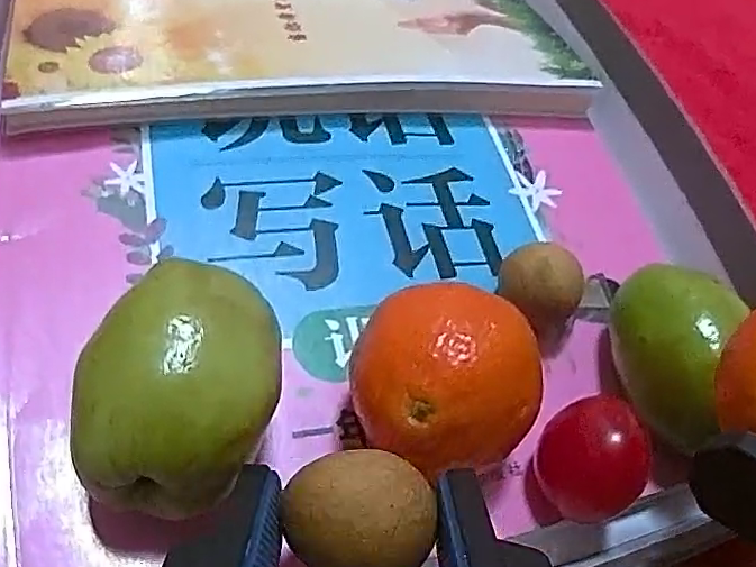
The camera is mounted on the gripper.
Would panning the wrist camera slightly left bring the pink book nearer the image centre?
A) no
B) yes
B)
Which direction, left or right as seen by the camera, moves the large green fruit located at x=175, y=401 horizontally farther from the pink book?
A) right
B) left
A)
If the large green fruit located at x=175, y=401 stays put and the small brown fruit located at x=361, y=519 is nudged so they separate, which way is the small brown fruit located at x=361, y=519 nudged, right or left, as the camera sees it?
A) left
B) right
B)
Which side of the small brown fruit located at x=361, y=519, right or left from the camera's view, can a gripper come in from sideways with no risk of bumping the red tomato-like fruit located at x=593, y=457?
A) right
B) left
B)
